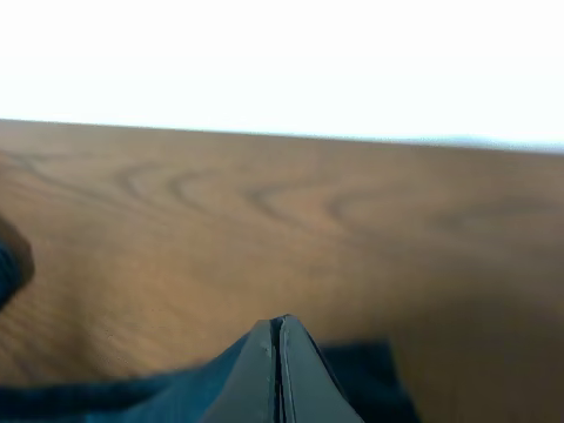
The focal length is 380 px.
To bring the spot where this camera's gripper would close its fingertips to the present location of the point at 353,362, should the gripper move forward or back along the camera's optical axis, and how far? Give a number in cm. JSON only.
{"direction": "forward", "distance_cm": 20.1}

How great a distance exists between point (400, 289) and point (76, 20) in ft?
1.50

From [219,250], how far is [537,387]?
0.931ft

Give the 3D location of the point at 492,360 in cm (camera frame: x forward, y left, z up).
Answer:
(27.6, -15.2, -10.7)

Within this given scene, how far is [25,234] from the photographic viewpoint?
1.565ft

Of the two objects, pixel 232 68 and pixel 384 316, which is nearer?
pixel 384 316

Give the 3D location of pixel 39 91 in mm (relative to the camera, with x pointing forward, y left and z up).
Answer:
(576, 374, 186)

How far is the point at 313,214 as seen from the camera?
393 mm

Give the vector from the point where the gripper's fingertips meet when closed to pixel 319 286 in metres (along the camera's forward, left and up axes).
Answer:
(0.248, -0.035, -0.032)

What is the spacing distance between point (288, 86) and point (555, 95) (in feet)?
0.80

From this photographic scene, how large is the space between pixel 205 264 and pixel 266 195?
0.332ft

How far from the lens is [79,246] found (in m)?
0.44

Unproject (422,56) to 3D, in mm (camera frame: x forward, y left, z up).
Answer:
(336, -124, 137)

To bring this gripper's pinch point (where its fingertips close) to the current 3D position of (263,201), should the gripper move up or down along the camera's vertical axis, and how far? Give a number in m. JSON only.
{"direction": "up", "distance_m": 0.046}

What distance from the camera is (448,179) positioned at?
381 millimetres

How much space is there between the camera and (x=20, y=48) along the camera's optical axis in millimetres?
509

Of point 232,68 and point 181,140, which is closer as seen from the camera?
point 232,68

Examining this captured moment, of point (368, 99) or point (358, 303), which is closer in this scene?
point (358, 303)

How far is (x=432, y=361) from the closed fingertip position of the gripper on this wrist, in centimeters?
23.4

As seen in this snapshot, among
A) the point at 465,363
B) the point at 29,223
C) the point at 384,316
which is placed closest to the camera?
the point at 465,363

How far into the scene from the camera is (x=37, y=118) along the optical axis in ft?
2.11

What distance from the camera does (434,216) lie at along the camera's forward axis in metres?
0.36

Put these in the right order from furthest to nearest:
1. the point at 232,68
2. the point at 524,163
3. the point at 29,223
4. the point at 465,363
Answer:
the point at 29,223 → the point at 232,68 → the point at 524,163 → the point at 465,363

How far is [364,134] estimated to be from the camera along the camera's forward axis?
1.411ft

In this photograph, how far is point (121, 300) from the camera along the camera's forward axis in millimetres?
381

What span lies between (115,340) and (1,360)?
12.4 cm

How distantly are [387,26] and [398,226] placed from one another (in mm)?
177
